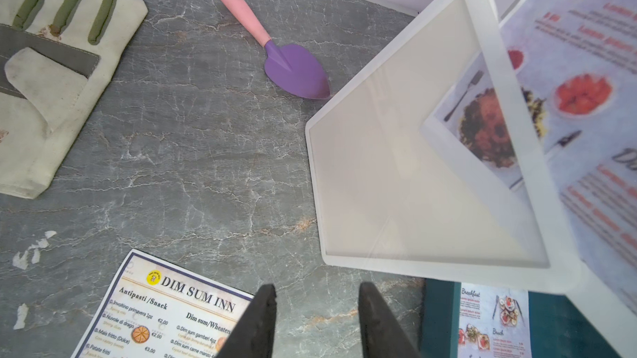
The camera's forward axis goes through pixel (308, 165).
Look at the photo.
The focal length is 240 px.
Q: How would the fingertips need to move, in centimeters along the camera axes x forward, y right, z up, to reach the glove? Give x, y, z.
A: (17.9, -30.1, 19.3)
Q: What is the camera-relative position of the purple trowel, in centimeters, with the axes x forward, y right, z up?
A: (33.2, -2.5, 12.6)
